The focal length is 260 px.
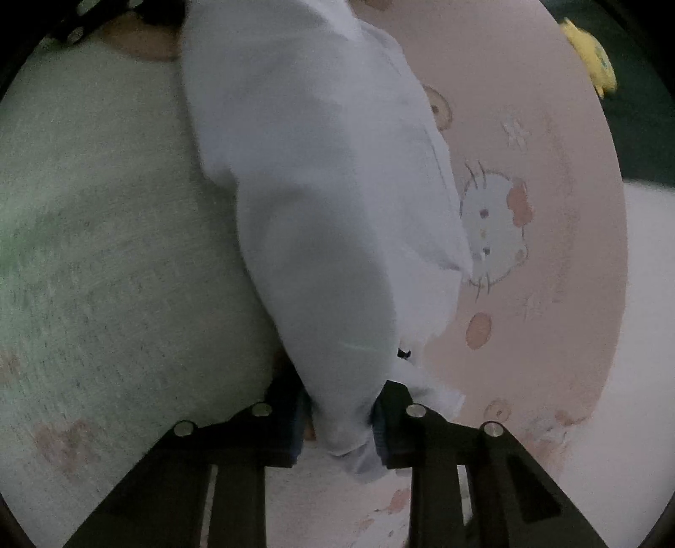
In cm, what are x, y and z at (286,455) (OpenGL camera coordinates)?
(-1.4, -4.8, -6.3)

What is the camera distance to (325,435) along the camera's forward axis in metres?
0.10

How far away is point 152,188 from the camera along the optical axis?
0.06m

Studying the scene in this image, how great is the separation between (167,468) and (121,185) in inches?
3.22

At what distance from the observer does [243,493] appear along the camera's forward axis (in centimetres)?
4.7

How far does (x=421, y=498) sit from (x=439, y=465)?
0.042 ft

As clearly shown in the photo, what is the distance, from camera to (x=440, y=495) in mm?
45

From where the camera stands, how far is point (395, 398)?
0.09 m

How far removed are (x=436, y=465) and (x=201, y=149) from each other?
121mm

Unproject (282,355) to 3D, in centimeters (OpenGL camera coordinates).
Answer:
(-2.1, -2.6, -9.8)

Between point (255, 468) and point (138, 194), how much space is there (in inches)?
3.33

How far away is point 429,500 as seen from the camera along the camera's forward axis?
0.04 metres

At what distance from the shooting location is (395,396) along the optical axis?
9.0 cm

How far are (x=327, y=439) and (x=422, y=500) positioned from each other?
2.42 inches

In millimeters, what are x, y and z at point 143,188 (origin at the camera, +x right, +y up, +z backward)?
(-57, 30, -58)

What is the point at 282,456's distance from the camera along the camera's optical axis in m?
0.06

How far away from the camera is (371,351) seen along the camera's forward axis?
0.281ft
